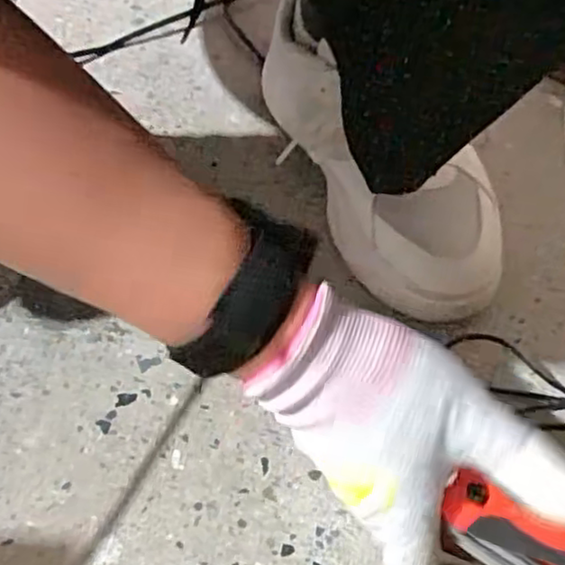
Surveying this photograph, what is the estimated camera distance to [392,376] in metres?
0.250

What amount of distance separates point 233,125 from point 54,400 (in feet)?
0.889

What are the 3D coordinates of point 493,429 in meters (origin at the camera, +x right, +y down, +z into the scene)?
(0.080, 0.057, 0.252)

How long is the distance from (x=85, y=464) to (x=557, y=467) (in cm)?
24.0

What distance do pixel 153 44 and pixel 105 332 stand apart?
291 millimetres

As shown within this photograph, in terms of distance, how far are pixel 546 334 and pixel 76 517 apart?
1.013ft

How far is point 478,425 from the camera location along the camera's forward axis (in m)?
0.252

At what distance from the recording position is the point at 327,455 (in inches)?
10.89

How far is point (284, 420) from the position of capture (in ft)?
0.884

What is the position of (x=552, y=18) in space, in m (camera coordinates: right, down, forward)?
(0.108, -0.103, 0.294)

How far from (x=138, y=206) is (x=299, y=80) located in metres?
0.242

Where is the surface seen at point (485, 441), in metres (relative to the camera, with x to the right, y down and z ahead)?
(0.077, 0.061, 0.251)

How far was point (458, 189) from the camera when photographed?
426 millimetres

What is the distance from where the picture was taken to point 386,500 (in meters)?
0.259

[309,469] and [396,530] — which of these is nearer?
[396,530]

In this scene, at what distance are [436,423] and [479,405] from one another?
18 millimetres

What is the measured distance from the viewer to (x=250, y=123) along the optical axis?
1.785 ft

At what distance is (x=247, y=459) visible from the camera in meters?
0.366

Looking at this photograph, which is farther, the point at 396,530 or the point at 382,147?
the point at 382,147

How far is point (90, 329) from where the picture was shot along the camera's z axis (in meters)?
0.412
